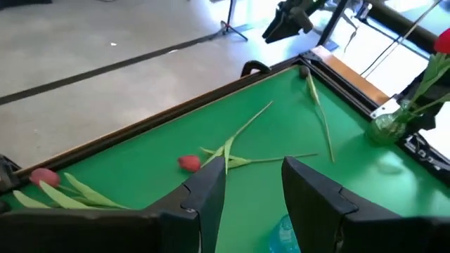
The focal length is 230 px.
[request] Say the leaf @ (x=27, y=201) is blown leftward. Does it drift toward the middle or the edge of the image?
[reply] the edge
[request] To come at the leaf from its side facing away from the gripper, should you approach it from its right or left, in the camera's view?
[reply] left
